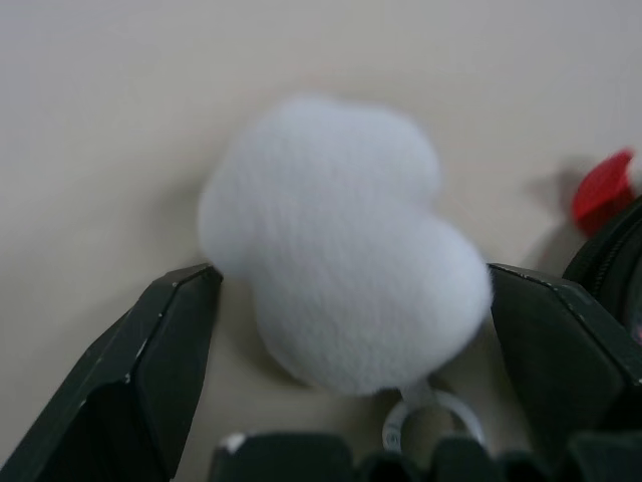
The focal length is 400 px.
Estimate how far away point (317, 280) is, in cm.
7.4
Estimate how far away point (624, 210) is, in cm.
11.1
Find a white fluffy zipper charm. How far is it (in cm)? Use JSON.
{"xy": [341, 242], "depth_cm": 7.5}
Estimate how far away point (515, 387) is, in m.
0.081
